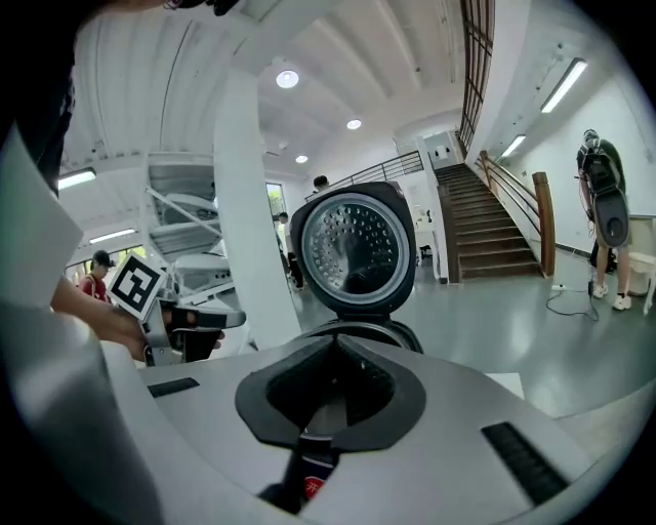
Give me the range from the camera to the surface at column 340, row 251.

32.0 cm

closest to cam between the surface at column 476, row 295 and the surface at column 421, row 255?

the surface at column 476, row 295

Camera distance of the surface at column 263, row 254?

82.1 cm

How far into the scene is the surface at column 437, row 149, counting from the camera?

399.8 cm

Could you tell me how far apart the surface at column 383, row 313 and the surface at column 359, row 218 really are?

19.6 cm

